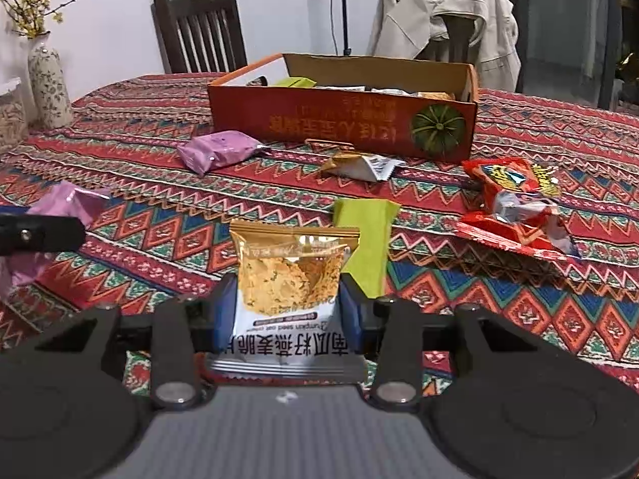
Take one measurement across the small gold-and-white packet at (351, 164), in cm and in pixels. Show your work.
Actual span ≈ 6.4 cm
Endpoints: (328, 160), (393, 172)
Apparent span = sqrt((393 - 328)^2 + (172 - 160)^2) = 66 px
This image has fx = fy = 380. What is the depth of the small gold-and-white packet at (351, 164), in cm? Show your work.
Distance from the camera = focal length * actual span / apparent span = 380 * 6.4 / 66 = 36.8 cm
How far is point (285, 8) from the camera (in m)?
1.661
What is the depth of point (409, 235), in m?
0.274
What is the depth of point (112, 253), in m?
0.279
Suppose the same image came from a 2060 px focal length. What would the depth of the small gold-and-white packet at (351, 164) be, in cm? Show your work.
Distance from the camera = focal length * actual span / apparent span = 2060 * 6.4 / 66 = 199.8 cm
